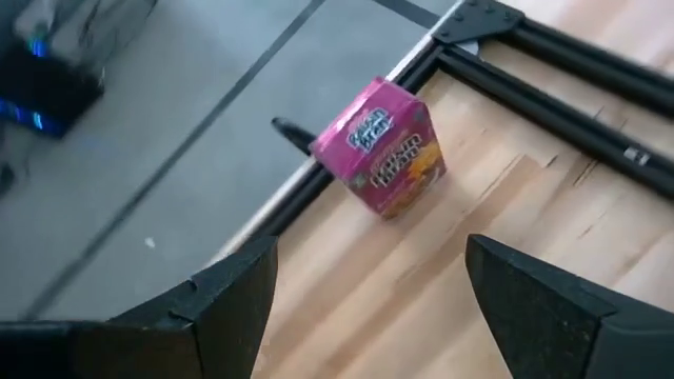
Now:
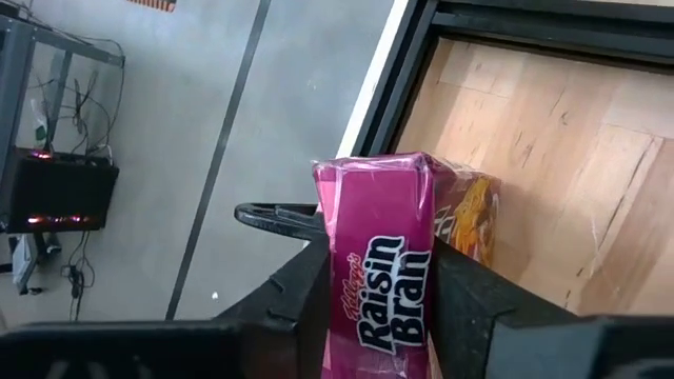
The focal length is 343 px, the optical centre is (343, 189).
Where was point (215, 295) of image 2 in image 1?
[150, 242]
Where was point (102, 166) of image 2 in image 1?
[88, 85]
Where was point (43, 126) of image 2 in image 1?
[48, 22]
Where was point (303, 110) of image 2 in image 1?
[306, 111]
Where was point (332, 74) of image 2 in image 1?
[342, 92]
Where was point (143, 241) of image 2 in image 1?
[98, 168]
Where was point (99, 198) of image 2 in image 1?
[71, 111]
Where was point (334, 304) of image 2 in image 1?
moved
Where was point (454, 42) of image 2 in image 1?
[446, 72]
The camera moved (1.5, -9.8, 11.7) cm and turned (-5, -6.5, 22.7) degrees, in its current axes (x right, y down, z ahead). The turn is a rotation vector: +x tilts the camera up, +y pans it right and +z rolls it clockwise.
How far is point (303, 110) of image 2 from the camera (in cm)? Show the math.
In image 1: (306, 111)
Lens distortion: small
Without the rotation = (306, 111) rotated by (5, 6.5, -22.7) degrees = (310, 94)
Shift in y = 94 - 110 = -16 px
Pixels from centre = 94 - 189 = -95 px
Depth = (focal length · move down - pixels from centre · move ahead) / shift = (343 · (-9.8) - (-95) · 11.7) / (-16) = (-3361.4 - (-1111.5)) / (-16) = -2249.9 / (-16) = 140.6 cm
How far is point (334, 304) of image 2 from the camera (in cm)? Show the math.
In image 1: it moved, so can't triangulate
Estimated depth ≈ 9.2 cm
